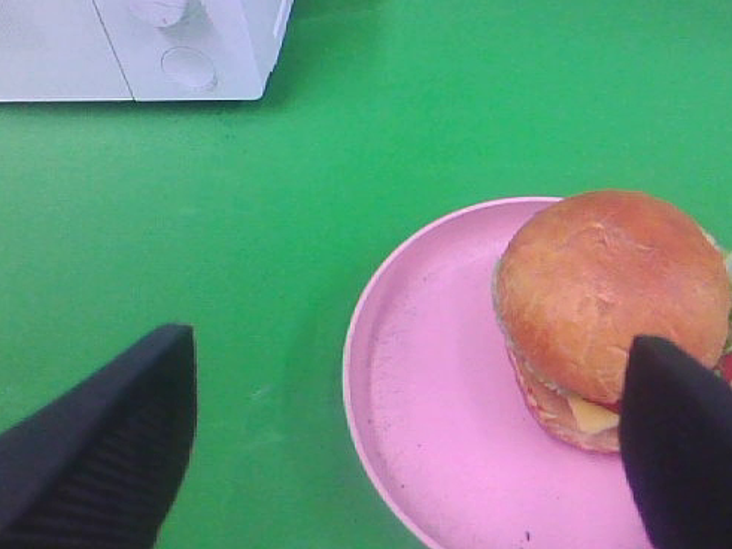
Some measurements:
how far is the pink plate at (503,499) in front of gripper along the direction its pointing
Looks like 16.4 cm.
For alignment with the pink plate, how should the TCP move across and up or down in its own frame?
4.3 cm right and 18.1 cm down, roughly.
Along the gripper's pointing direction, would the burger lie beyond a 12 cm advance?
Yes
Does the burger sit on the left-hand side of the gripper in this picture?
No
